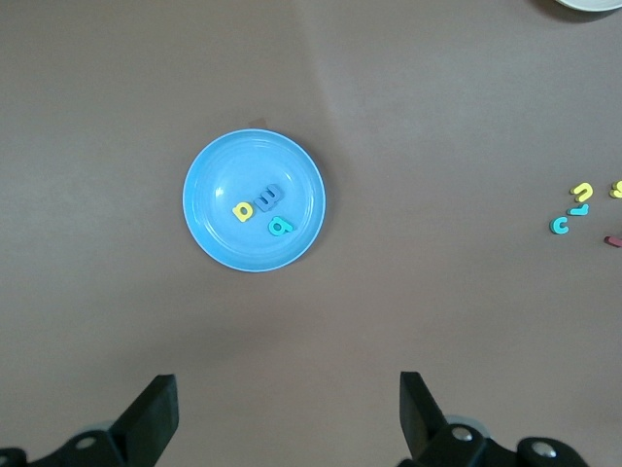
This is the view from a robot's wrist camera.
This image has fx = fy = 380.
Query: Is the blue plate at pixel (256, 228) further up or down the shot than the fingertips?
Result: up
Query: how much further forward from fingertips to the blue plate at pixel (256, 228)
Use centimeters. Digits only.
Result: 38.7
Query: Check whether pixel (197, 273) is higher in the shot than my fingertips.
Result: yes
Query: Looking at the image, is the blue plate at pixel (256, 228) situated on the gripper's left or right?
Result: left
